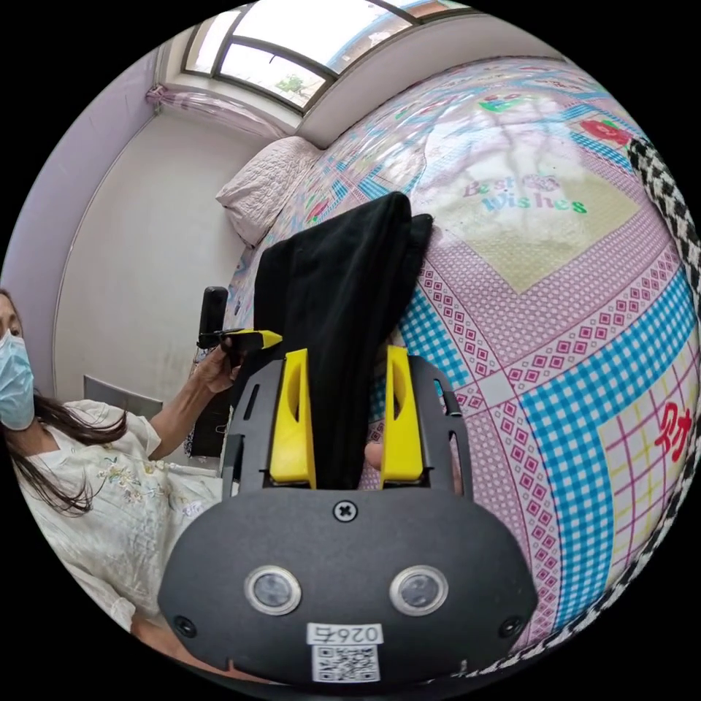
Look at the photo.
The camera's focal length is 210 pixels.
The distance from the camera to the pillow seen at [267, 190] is 51 inches.
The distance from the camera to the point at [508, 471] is 6 inches.
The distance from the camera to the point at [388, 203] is 11 inches.
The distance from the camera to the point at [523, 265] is 7 inches.
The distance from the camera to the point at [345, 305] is 10 inches.
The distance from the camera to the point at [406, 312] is 12 inches.
